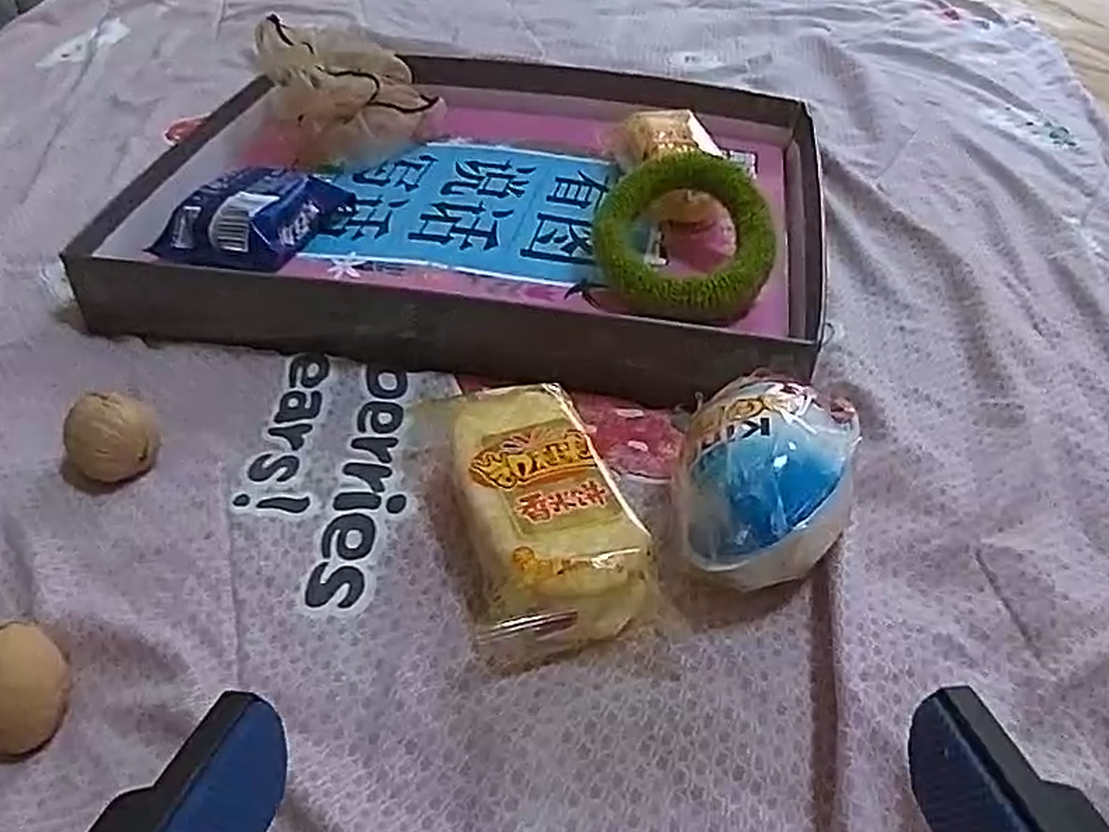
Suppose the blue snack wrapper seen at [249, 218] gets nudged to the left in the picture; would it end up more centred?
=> no
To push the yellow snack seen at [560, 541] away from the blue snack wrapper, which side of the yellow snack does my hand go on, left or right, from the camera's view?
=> left
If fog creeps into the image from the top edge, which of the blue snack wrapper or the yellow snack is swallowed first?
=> the blue snack wrapper
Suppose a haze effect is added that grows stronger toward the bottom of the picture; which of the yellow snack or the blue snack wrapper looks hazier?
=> the yellow snack
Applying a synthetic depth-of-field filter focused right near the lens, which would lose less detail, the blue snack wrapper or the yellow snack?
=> the yellow snack
